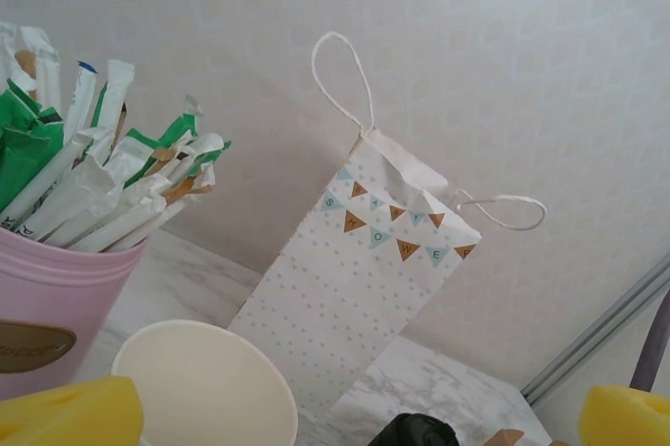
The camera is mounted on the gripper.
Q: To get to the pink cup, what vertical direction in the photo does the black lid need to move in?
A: Up.
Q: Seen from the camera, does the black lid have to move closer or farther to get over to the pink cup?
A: Closer.
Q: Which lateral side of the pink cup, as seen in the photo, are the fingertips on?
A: Right.
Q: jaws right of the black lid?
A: No.
